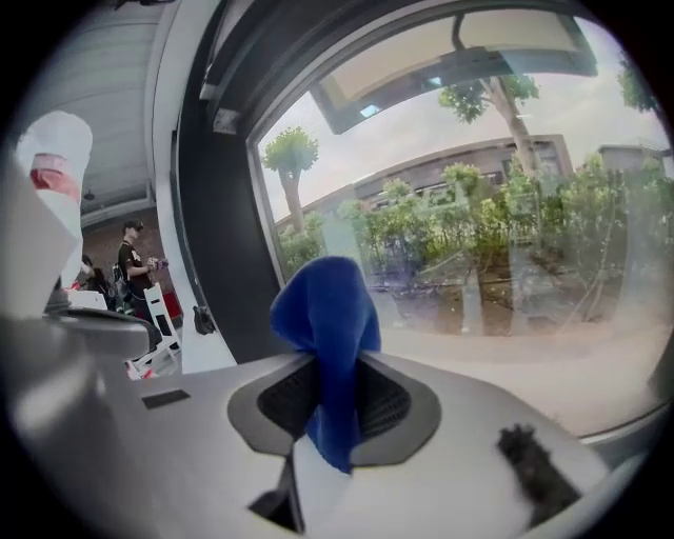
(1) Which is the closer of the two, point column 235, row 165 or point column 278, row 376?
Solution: Point column 278, row 376
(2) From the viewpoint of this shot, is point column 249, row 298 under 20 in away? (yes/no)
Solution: Yes
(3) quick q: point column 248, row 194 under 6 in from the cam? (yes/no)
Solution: No
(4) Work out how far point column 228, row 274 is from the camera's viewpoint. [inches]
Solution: 9.0 in
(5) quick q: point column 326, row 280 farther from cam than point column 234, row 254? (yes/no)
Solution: No
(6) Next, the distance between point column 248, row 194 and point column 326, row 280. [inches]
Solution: 9.4 in
